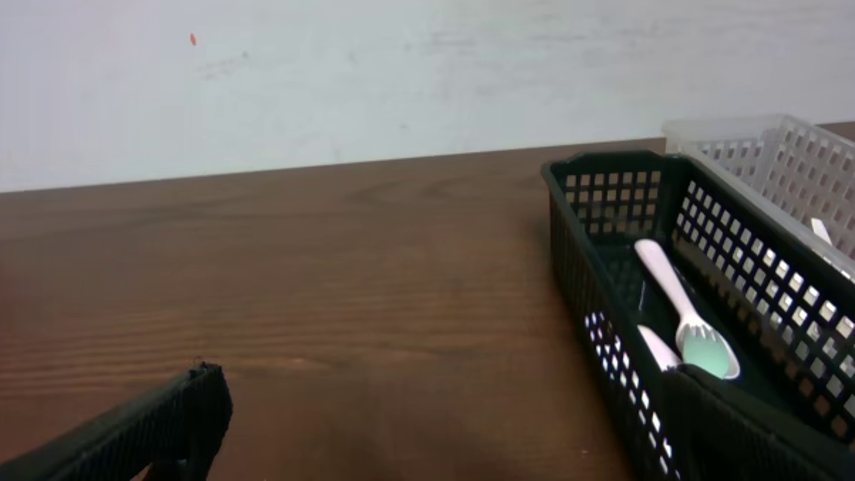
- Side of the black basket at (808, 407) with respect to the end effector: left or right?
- right
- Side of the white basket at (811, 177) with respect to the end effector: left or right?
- right
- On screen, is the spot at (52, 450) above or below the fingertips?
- below
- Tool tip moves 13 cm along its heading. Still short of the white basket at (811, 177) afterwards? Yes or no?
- yes
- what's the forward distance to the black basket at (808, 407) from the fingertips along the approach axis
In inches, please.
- 4.5 in
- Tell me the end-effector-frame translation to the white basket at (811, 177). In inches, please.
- 12.5 in right / 2.4 in down / 11.7 in forward
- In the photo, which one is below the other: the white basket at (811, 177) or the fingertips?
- the fingertips
